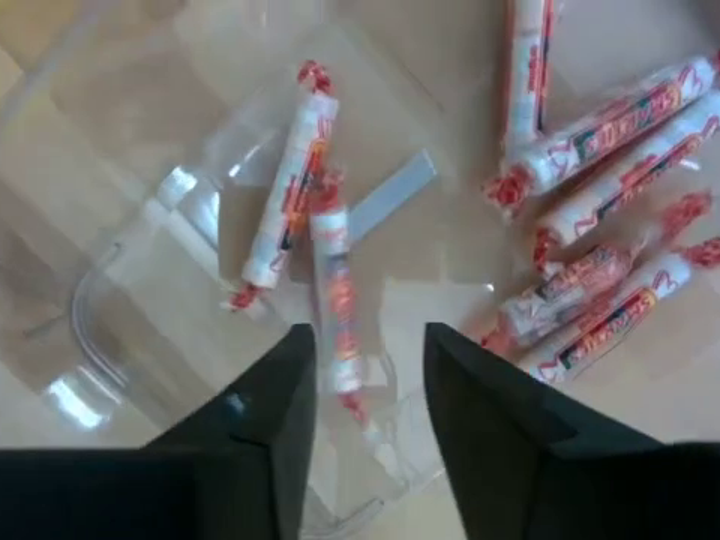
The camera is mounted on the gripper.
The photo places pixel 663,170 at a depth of one hundred fifty-five millimetres.
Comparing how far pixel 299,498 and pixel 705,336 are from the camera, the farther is pixel 705,336.
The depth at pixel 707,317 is one hundred seventy-six millimetres.
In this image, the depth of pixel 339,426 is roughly one hundred eighty-four millimetres.
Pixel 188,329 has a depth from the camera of one hundred seventy-five millimetres.
